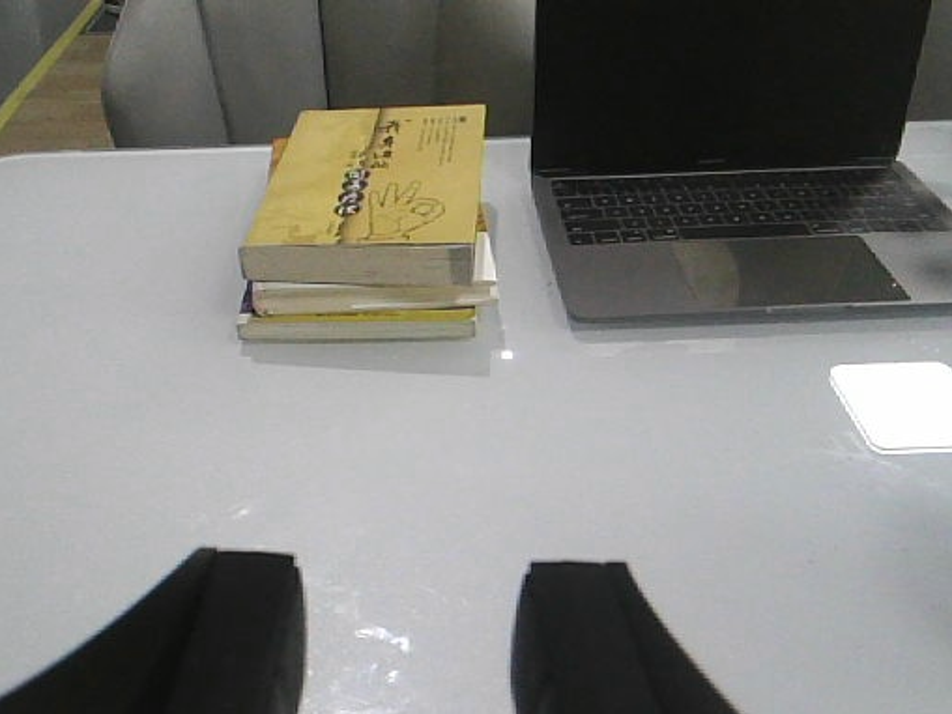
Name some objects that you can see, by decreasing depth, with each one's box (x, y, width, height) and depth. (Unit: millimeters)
gray chair: [103, 0, 432, 148], 971 mm
yellow book: [239, 105, 245, 181], 603 mm

